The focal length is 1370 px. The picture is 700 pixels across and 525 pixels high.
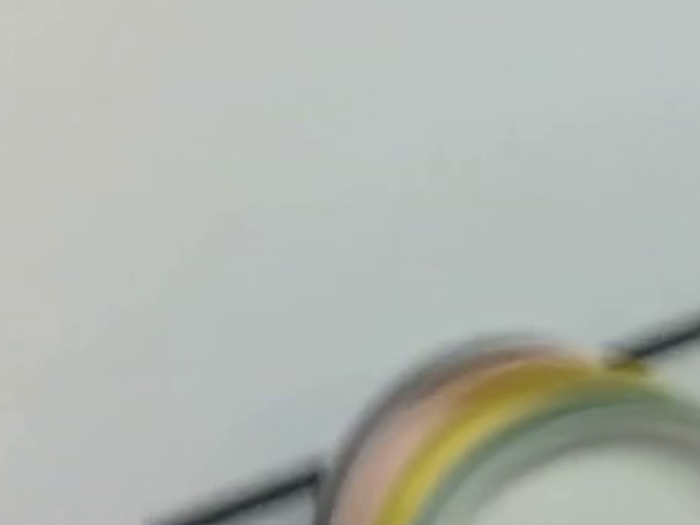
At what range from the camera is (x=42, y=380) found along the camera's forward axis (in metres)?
0.634

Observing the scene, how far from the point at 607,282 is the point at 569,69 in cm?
11.4

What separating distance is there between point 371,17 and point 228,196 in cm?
10.5

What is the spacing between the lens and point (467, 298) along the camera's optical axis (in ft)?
2.247

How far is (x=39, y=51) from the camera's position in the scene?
59.6 cm

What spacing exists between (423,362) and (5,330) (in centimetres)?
20.1

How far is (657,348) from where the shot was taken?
717mm

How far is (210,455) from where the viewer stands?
668mm

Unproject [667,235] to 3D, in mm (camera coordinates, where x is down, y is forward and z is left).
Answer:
(-14, 709, -165)

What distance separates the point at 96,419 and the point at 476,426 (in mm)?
185

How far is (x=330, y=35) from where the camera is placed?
24.85 inches

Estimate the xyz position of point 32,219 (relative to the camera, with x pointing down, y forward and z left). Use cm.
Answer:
(-1.9, 61.4, 14.0)

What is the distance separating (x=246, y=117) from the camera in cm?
63.1

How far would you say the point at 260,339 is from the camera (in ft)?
2.164

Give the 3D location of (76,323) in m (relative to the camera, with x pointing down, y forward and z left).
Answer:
(0.028, 0.632, 0.125)

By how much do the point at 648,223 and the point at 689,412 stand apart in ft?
0.478

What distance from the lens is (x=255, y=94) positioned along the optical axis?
24.77 inches

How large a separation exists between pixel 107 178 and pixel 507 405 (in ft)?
0.672
